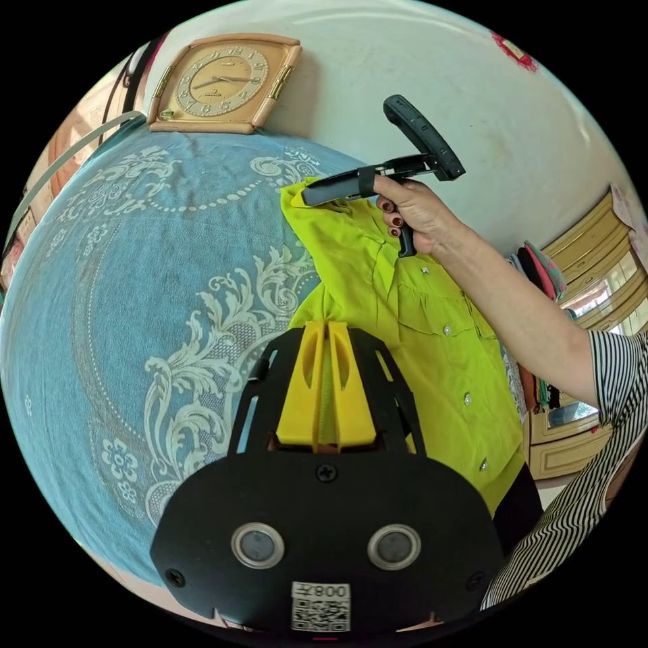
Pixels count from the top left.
extra depth of the spot at <185, 417> over the spot at <281, 457> (inches) = 2.9
measured depth of the spot at <262, 440> (inches) = 2.3
camera range to the spot at <467, 441> (inches) = 9.5
